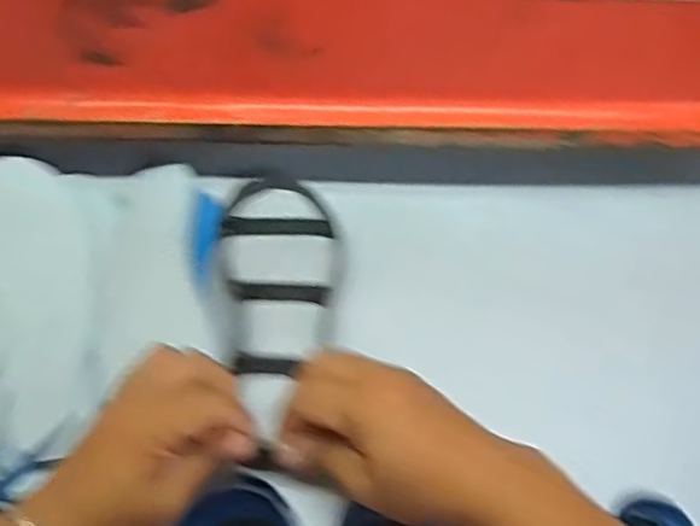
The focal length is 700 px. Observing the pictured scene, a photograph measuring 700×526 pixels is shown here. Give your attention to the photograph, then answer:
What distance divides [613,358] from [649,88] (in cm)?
21.1

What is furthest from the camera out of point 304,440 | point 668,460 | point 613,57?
point 613,57

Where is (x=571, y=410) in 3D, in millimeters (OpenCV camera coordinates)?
(161, 107, 506)

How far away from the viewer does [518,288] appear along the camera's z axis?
1.745ft

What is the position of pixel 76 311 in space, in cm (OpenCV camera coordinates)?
(-20.4, 3.6, 52.0)

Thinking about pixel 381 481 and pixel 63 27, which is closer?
pixel 381 481

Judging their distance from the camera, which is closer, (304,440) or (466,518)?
(466,518)

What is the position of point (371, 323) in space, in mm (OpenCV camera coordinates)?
(16, 47, 534)

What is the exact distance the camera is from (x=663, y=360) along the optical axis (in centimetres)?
48.6

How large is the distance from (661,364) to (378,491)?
0.818 ft

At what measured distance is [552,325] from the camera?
1.710 feet

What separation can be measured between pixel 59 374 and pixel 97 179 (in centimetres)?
17.1

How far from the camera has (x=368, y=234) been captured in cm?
53.8

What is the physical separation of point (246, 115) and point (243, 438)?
10.39 inches

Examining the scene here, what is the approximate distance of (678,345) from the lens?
486 millimetres

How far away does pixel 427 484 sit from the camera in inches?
13.31

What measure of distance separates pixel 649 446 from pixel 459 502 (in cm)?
20.4

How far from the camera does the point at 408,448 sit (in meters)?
0.341

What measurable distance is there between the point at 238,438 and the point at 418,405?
4.11 inches

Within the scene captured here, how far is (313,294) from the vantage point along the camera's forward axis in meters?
0.481

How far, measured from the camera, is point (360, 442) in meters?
0.349

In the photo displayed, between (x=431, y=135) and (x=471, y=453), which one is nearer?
(x=471, y=453)

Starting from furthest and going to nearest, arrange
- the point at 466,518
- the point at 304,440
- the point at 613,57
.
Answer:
the point at 613,57, the point at 304,440, the point at 466,518
